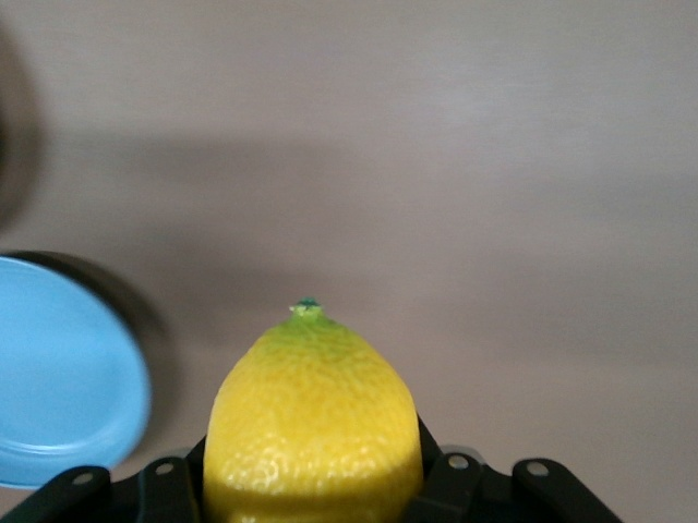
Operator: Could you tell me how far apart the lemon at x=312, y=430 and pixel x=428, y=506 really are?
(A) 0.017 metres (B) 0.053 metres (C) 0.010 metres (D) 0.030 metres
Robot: D
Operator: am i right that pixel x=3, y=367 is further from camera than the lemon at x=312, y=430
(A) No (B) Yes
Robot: B
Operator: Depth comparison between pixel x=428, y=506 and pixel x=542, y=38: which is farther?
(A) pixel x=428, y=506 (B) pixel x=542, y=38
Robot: B
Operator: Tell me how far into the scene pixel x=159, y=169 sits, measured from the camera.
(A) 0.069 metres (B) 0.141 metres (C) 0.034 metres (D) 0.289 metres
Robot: D
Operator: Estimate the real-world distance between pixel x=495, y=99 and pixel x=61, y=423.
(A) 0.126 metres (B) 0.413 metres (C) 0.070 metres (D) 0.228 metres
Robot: B
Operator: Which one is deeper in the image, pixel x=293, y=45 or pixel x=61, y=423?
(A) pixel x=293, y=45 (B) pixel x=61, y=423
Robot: B
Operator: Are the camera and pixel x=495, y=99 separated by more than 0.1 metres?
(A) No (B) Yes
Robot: B
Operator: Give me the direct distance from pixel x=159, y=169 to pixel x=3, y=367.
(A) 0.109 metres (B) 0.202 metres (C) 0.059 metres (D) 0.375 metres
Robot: B
